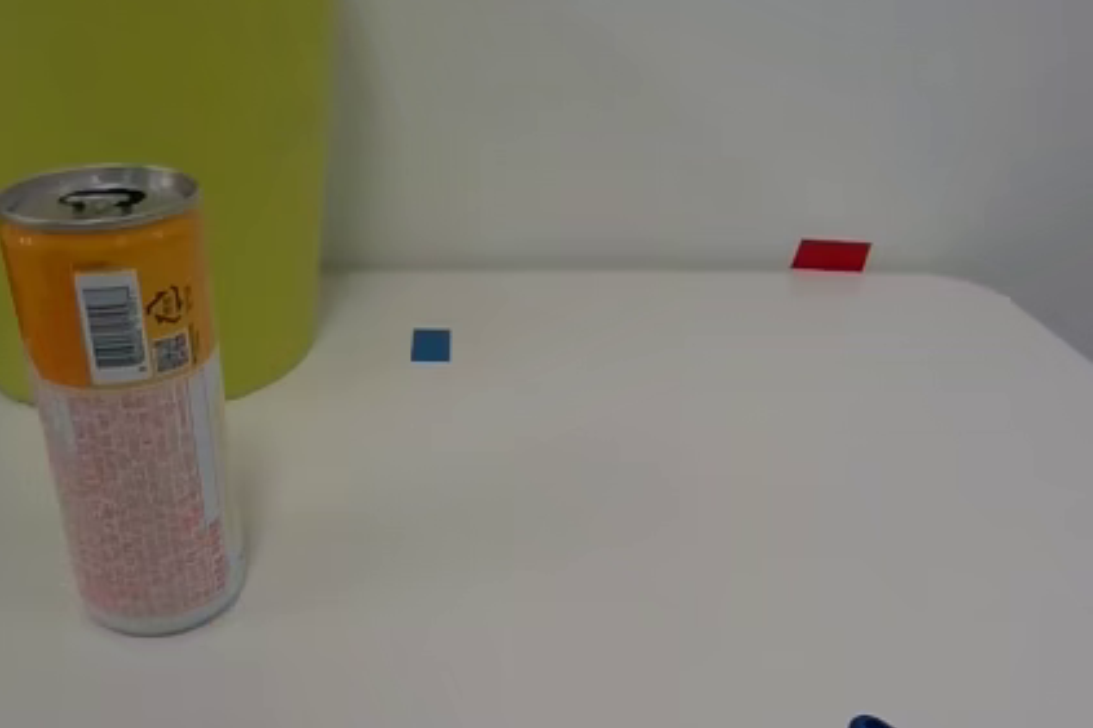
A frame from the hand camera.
Lengthwise, the orange can @ <120, 396> comes in at around 0.139m.
The orange can @ <120, 396> is at a depth of 0.268m.
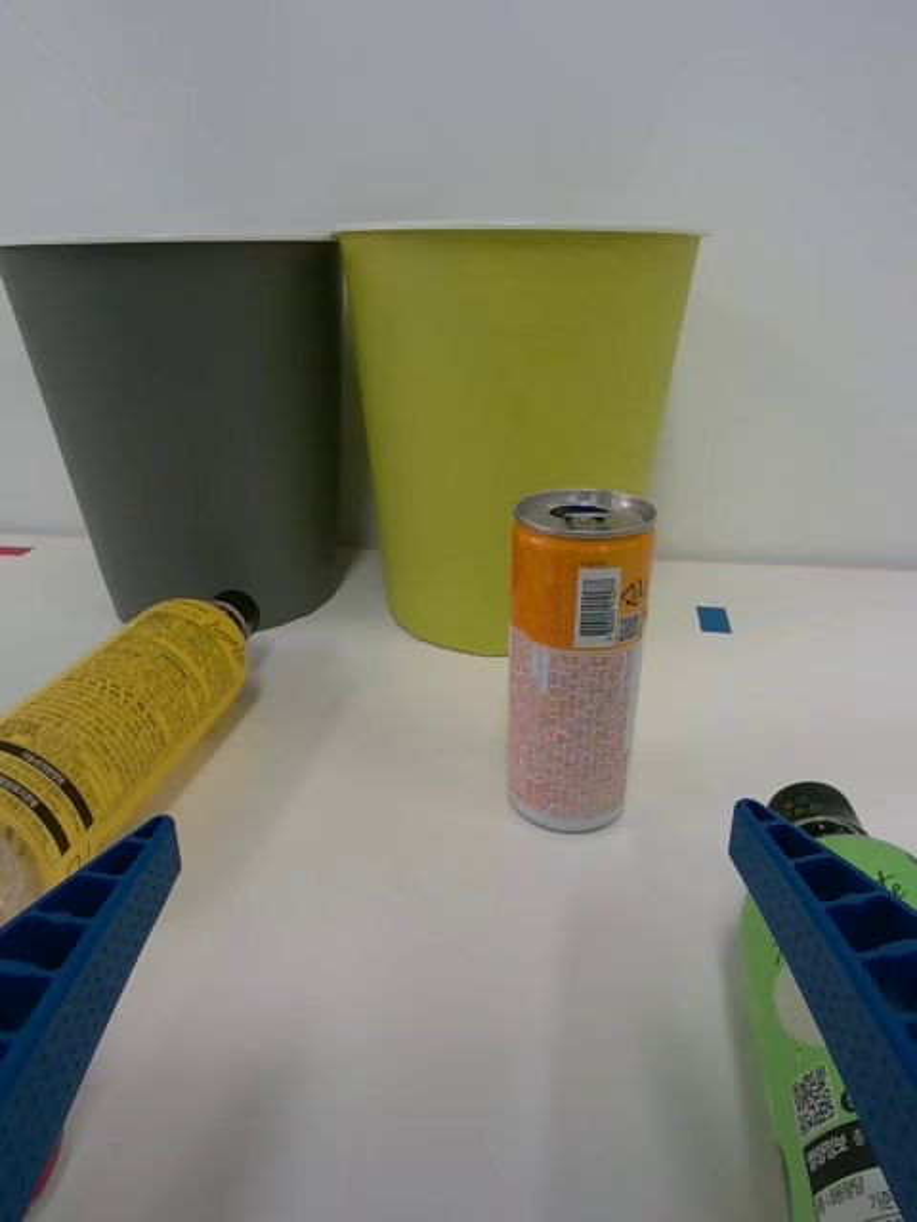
The light green bin @ <509, 419> is at a depth of 0.377m.
